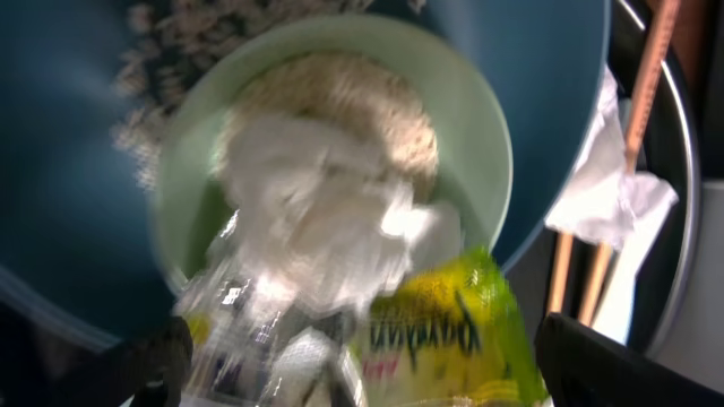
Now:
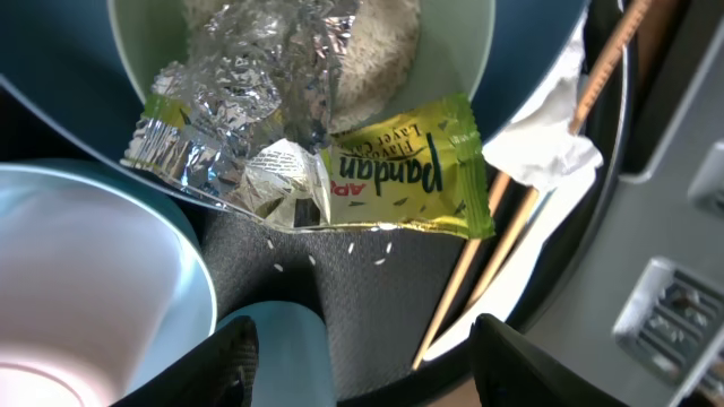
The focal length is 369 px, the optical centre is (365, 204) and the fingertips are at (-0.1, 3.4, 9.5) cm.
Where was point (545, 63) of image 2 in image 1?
[577, 137]
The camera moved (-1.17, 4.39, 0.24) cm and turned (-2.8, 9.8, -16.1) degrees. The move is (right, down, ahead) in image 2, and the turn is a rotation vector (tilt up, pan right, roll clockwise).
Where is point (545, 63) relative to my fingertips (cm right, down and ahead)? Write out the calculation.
Match in image 1: (577, 137)
Lens distortion: small
Corrected for the turn = (577, 137) rotated by (2.8, -9.8, 16.1) degrees = (513, 173)
Disparity in y = 173 - 63 = 110 px
Pixels from centre = 173 - 204 = -31 px
Depth = (focal length * move down - pixels from centre * move ahead) / disparity = (369 * 4.39 - (-31) * 0.24) / 110 = (1619.91 - (-7.44)) / 110 = 1627.35 / 110 = 14.8 cm
Right of the camera = (x - centre x) * depth / focal length = (545 - 365) * 14.8 / 369 = 7.2 cm
Down from the camera = (y - centre y) * depth / focal length = (63 - 204) * 14.8 / 369 = -5.7 cm
From the fingertips = (right, down, depth) - fingertips = (7.2, -5.7, 14.8) - (-0.1, 3.4, 9.5) = (7.3, -9.1, 5.3) cm
Would closing now pinch that exact spot? no
